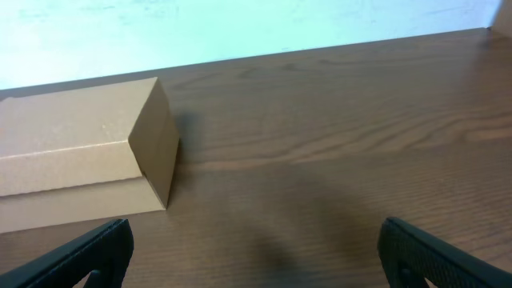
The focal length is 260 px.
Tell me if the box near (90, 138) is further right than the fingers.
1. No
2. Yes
1. No
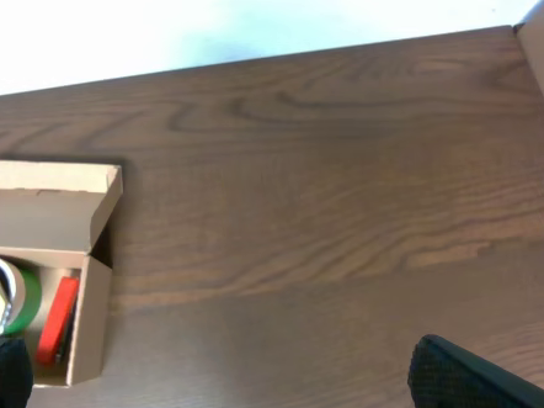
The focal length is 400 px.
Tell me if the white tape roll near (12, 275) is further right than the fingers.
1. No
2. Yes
1. No
